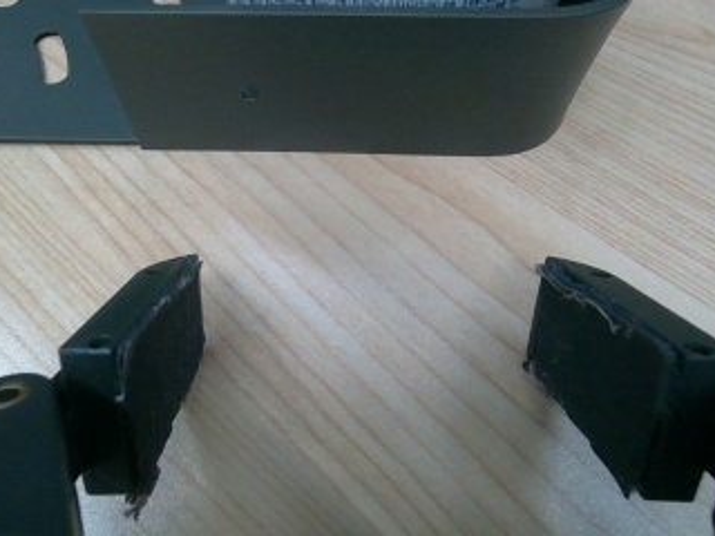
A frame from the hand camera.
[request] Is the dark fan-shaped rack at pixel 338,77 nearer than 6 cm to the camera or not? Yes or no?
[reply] No.
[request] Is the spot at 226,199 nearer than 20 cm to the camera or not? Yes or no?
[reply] Yes.
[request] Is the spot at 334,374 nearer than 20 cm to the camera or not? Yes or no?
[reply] Yes.
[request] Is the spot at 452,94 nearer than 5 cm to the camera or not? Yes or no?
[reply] No.
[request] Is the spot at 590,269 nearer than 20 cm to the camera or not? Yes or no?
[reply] Yes.
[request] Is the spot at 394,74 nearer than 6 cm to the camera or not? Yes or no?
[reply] No.
